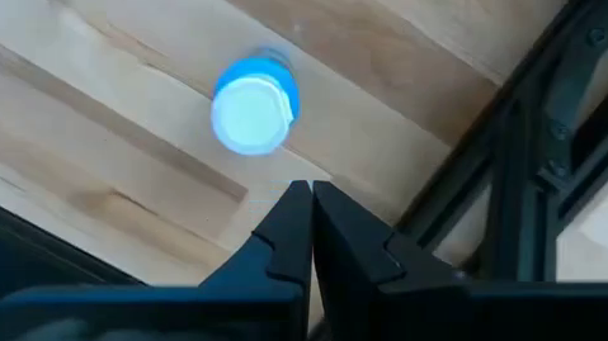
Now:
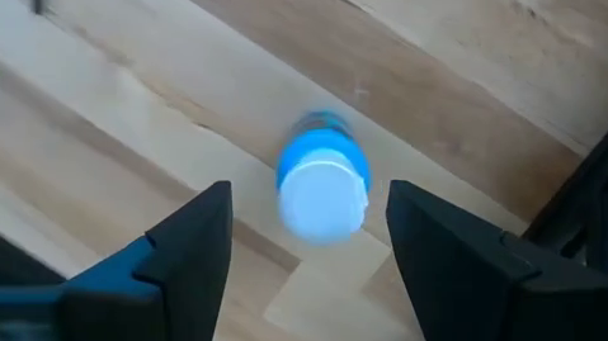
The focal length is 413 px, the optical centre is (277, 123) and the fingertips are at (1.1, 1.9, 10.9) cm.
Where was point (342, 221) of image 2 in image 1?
[267, 128]
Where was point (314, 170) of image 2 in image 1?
[243, 87]
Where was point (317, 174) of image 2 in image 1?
[247, 90]
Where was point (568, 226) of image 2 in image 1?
[482, 147]
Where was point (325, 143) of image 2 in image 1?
[256, 68]
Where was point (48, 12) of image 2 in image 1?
out of view
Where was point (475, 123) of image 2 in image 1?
[405, 56]
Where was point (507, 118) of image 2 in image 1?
[433, 51]
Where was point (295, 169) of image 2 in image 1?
[225, 88]
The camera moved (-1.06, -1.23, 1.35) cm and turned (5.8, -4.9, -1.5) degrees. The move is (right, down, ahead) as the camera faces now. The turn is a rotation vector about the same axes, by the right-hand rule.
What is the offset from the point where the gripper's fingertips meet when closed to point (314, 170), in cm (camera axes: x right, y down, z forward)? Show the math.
In image 1: (243, 87)
Lens distortion: small
With the camera's turn undone = (243, 87) rotated by (-5.8, 4.9, 1.5) degrees = (279, 129)
Disparity in y = 129 - 170 = -41 px
Pixels from centre = 129 - 123 = 6 px
Depth = (focal length · move down - pixels from centre · move ahead) / disparity = (413 · (-1.23) - 6 · 1.35) / (-41) = (-507.99 - 8.1) / (-41) = -516.09 / (-41) = 12.6 cm
Right of the camera = (x - centre x) · depth / focal length = (314 - 277) · 12.6 / 413 = 1.1 cm
Down from the camera = (y - centre y) · depth / focal length = (170 - 123) · 12.6 / 413 = 1.4 cm
From the fingertips = (right, down, depth) - fingertips = (1.1, 1.4, 12.6) - (1.1, 1.9, 10.9) = (0.0, -0.5, 1.7) cm
Between the fingers? no
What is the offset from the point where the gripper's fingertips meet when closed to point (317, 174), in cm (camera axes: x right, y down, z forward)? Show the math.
In image 1: (247, 90)
Lens distortion: small
With the camera's turn undone = (247, 90) rotated by (-5.8, 4.9, 1.5) degrees = (283, 132)
Disparity in y = 132 - 174 = -42 px
Pixels from centre = 132 - 123 = 9 px
Depth = (focal length · move down - pixels from centre · move ahead) / disparity = (413 · (-1.23) - 9 · 1.35) / (-42) = (-507.99 - 12.15) / (-42) = -520.14 / (-42) = 12.4 cm
Right of the camera = (x - centre x) · depth / focal length = (317 - 277) · 12.4 / 413 = 1.2 cm
Down from the camera = (y - centre y) · depth / focal length = (174 - 123) · 12.4 / 413 = 1.5 cm
From the fingertips = (right, down, depth) - fingertips = (1.2, 1.5, 12.4) - (1.1, 1.9, 10.9) = (0.1, -0.4, 1.5) cm
Between the fingers? no
